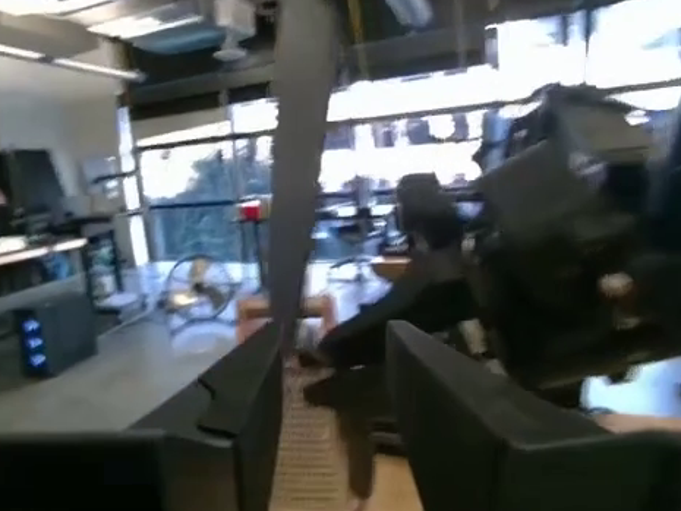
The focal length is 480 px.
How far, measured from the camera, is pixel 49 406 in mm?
2617

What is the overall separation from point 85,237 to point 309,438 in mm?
3756

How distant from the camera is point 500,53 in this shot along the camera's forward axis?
399.2 centimetres

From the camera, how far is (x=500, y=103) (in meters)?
4.035

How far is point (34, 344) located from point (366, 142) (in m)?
3.110

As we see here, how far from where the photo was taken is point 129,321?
13.228ft

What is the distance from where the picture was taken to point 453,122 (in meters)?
4.147

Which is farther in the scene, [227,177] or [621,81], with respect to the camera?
[227,177]

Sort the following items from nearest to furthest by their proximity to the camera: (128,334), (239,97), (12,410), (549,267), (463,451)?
1. (463,451)
2. (549,267)
3. (12,410)
4. (128,334)
5. (239,97)

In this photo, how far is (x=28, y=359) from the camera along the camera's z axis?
2997 mm

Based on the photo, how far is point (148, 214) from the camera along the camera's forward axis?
4.998m

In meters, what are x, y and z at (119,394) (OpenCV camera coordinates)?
(-1.349, 0.849, 2.754)

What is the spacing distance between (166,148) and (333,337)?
5187 millimetres

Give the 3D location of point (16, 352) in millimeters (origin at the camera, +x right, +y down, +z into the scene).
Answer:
(-2531, 758, 3448)

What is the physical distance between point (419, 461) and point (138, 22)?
491.5 cm

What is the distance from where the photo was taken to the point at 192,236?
490.1cm

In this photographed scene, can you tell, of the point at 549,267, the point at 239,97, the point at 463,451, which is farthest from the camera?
the point at 239,97

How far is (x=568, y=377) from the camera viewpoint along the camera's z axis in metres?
0.197

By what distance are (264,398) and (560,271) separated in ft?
0.450

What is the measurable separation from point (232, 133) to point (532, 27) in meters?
2.808

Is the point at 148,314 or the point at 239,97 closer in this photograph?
the point at 148,314

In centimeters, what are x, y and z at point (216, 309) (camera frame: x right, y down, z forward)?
(-103.8, 45.0, 384.9)

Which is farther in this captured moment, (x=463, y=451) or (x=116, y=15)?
(x=116, y=15)
